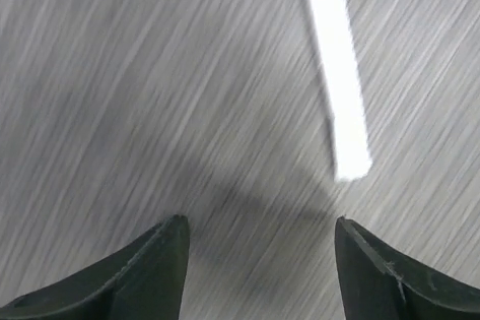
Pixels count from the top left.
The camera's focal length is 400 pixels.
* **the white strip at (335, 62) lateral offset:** 2.7 cm to the right
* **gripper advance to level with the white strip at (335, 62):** 4.2 cm
